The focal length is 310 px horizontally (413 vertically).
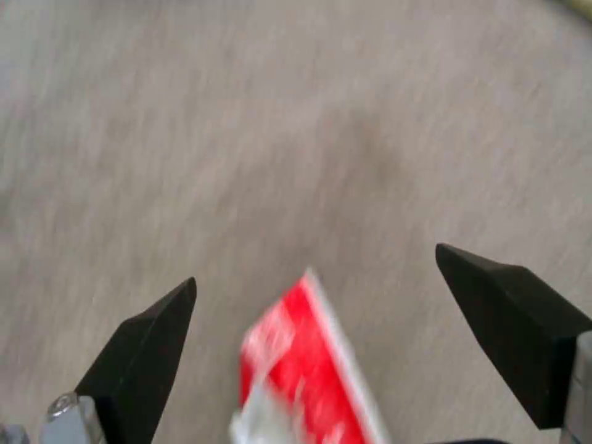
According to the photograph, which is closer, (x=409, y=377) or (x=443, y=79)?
(x=409, y=377)

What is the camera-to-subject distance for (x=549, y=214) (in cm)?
26.9

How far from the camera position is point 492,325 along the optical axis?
9.6cm

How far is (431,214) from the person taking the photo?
26.3cm

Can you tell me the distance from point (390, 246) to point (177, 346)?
19.1 centimetres

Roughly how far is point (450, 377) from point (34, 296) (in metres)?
0.323

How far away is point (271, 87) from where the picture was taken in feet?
0.949

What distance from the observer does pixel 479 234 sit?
10.26 inches

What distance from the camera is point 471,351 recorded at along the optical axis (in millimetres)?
235

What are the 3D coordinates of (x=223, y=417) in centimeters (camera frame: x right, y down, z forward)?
(-5.2, 10.8, 21.5)

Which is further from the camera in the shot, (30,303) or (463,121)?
(463,121)

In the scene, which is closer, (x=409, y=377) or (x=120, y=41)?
(x=409, y=377)

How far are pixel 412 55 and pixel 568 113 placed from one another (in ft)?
0.525

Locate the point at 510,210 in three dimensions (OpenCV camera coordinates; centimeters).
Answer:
(19.1, -0.4, 26.8)

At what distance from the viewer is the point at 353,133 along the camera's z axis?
0.280m

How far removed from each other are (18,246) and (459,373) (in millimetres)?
354

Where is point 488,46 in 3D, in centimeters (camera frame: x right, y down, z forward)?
(20.2, -13.5, 31.6)

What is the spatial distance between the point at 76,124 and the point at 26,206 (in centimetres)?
6.5

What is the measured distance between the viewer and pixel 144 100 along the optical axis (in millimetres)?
279

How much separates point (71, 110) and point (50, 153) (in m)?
0.034

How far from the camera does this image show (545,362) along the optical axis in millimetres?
75
